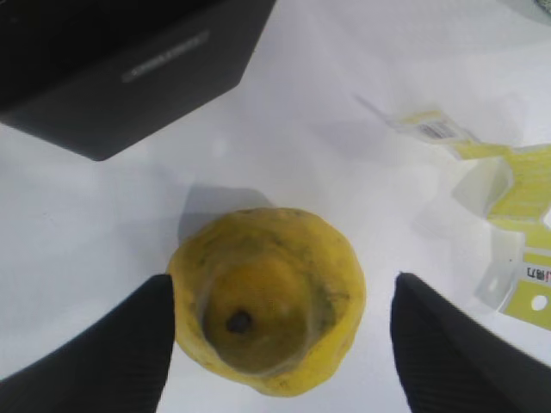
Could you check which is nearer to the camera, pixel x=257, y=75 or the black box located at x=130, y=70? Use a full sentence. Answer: In the comparison between pixel x=257, y=75 and the black box located at x=130, y=70, the closer to the camera is the black box located at x=130, y=70.
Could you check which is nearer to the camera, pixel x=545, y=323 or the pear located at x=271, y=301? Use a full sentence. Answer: In the comparison between pixel x=545, y=323 and the pear located at x=271, y=301, the closer to the camera is the pear located at x=271, y=301.
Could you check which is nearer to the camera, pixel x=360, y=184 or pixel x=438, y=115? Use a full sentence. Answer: In the comparison between pixel x=360, y=184 and pixel x=438, y=115, the closer to the camera is pixel x=438, y=115.
